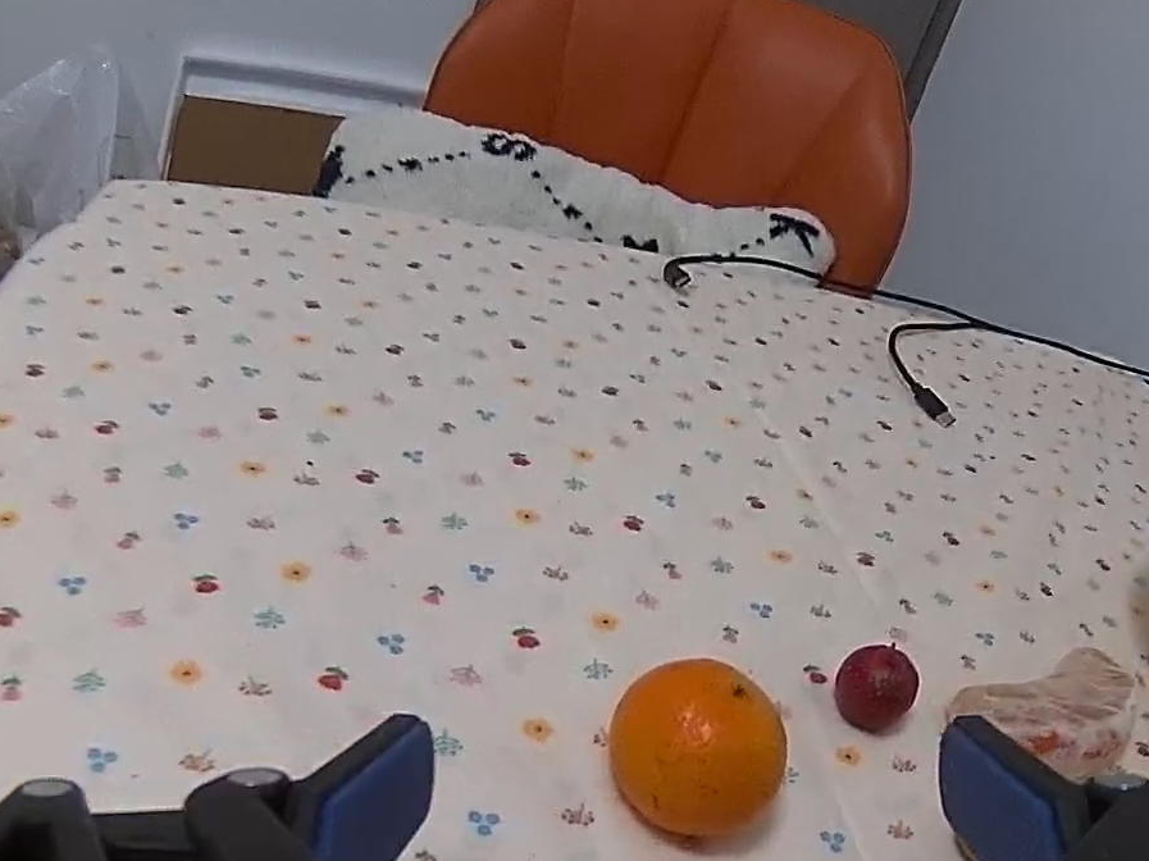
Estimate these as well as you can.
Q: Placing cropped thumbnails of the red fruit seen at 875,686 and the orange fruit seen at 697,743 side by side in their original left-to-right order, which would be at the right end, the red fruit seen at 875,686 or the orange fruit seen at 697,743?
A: the red fruit
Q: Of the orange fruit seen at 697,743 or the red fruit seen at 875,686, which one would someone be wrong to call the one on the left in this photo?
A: the red fruit
